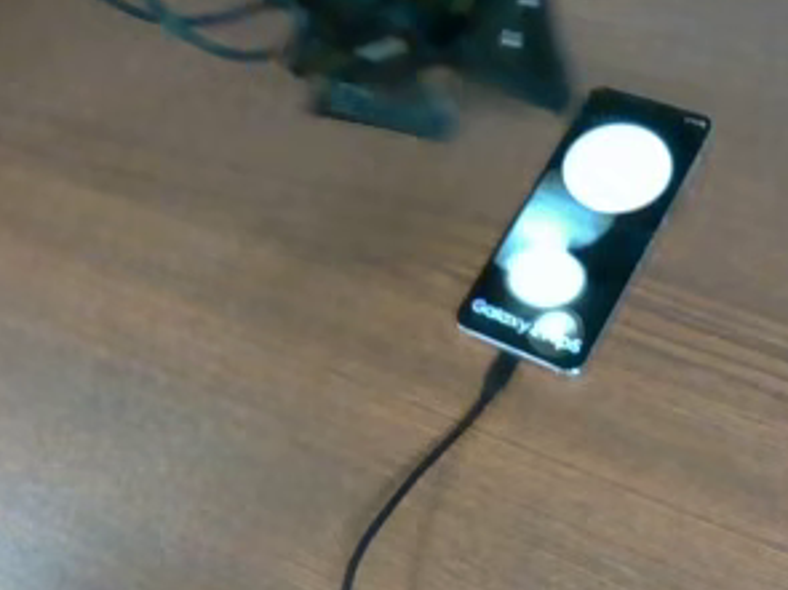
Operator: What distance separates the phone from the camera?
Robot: About 44.2 cm
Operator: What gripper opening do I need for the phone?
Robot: About 6.8 cm
